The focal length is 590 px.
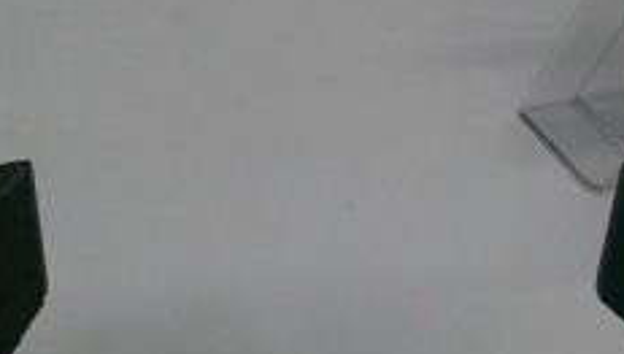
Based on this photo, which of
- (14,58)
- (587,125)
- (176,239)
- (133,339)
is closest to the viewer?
(133,339)

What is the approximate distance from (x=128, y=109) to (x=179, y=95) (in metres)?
0.024

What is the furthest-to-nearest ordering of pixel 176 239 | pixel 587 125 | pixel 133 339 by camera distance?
pixel 587 125 > pixel 176 239 > pixel 133 339

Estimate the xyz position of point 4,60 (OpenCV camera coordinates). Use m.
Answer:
(-0.134, -0.050, 0.247)

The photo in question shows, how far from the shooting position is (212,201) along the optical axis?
0.222m

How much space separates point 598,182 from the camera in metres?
0.270

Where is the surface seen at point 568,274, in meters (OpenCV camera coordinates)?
(0.102, 0.039, 0.239)

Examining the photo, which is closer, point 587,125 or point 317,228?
point 317,228

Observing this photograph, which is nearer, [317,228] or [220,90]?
[317,228]

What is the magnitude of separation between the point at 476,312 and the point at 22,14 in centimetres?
24.1

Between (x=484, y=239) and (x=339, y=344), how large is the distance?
83mm

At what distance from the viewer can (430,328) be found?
0.679ft

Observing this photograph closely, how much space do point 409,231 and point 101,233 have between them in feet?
0.383

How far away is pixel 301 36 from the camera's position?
1.018 ft

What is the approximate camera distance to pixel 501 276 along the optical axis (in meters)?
0.230

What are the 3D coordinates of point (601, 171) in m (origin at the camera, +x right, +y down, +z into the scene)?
(0.131, -0.002, 0.272)

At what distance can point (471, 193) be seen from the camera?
0.848ft

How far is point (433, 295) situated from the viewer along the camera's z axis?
217mm

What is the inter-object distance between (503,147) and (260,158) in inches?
4.75

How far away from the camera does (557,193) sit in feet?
0.891

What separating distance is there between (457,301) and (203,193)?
0.103m

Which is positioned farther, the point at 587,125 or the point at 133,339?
the point at 587,125

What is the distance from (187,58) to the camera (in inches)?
10.88
